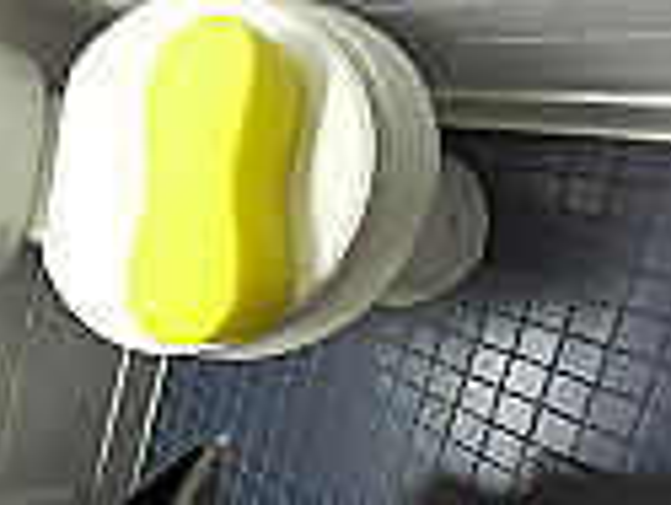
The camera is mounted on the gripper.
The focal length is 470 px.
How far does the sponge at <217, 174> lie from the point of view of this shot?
The estimated depth of the sponge at <217, 174> from the camera is 319 millimetres.
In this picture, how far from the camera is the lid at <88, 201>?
The lid at <88, 201> lies at roughly 550 millimetres from the camera.
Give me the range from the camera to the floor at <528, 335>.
The distance from the camera to the floor at <528, 335> is 679 millimetres.
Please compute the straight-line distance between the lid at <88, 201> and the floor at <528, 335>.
A string stretched from the lid at <88, 201> to the floor at <528, 335> would measure 612 millimetres.
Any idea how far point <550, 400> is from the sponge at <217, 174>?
The real-world distance between point <550, 400> and the sponge at <217, 174> is approximately 560 millimetres.
